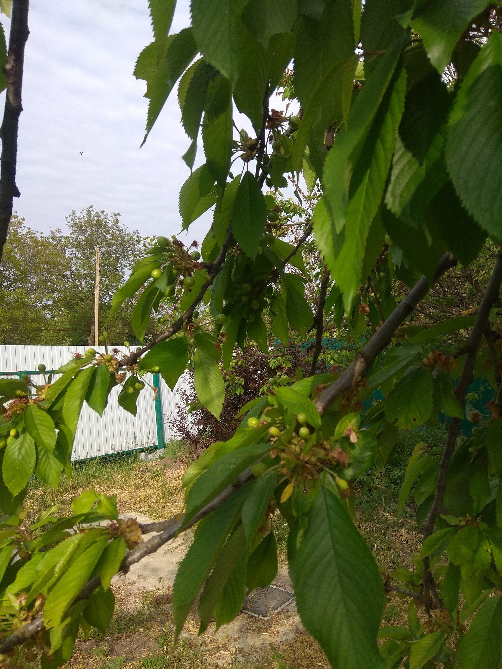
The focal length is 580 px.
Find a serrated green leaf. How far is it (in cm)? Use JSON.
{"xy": [249, 215], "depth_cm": 63.7}
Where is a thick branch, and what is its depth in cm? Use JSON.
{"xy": [380, 338], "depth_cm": 54.4}
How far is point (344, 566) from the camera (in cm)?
42.8
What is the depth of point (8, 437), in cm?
65.9
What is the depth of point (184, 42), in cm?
48.8
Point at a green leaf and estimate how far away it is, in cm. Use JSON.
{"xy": [367, 190], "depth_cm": 37.2}
